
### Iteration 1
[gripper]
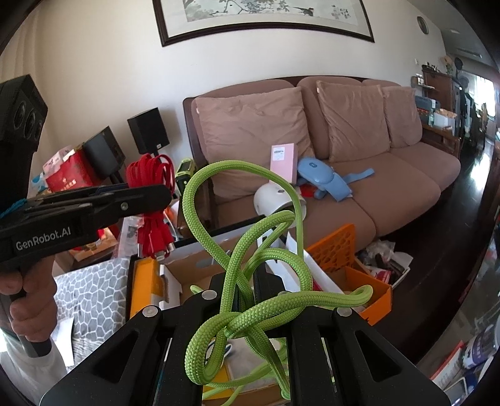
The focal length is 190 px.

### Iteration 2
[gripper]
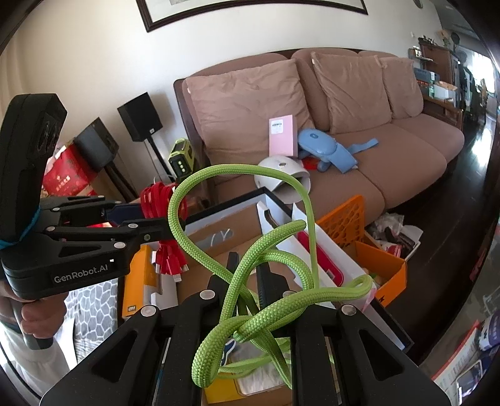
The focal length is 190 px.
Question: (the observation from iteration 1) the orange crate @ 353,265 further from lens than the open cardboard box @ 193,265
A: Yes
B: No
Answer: A

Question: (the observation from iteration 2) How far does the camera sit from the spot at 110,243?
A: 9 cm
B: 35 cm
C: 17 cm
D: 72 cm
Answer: A

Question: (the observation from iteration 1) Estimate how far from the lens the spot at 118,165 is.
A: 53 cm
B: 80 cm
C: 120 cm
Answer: B

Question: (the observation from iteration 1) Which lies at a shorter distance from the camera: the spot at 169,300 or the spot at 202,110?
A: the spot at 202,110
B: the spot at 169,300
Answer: B

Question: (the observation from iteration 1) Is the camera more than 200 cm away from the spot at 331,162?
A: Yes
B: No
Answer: B

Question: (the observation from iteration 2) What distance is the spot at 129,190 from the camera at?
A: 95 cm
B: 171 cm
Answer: A

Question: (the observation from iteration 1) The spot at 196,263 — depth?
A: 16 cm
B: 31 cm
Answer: B

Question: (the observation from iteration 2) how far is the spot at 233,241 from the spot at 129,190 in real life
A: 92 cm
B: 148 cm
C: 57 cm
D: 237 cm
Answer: A

